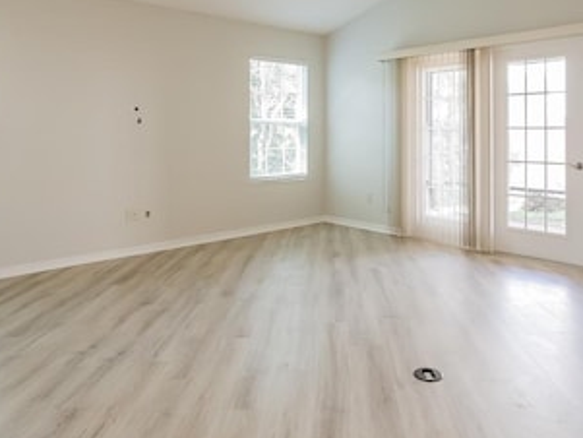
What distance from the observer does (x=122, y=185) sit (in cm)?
488

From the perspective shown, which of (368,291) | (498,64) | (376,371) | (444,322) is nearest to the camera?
(376,371)

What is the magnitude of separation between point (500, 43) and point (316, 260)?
2.73 meters

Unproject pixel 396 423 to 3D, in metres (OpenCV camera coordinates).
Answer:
(0.44, 0.81, 2.12)

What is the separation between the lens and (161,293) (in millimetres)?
3844

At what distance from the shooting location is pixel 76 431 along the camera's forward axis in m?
2.14

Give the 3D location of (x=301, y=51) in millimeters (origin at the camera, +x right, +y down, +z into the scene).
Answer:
(136, -2171, 6027)

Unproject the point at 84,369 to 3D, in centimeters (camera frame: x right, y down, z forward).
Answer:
(-103, 72, 267)

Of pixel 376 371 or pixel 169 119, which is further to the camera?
pixel 169 119

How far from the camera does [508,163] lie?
4659mm

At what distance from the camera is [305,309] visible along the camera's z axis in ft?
11.3

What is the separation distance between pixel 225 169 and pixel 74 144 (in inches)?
64.5

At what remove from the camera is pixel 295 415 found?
2.20m

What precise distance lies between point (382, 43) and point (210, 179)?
258cm

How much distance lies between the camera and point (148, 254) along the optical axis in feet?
16.5

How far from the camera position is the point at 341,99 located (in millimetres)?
6163

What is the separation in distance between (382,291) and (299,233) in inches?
88.6

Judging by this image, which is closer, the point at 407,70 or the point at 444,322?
the point at 444,322

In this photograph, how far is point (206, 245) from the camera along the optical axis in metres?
5.39

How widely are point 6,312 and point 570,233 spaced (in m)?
4.45

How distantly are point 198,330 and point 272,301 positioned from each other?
0.66 meters

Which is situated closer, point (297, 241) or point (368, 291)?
point (368, 291)

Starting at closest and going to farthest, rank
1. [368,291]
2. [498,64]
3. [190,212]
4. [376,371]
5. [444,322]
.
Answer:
1. [376,371]
2. [444,322]
3. [368,291]
4. [498,64]
5. [190,212]
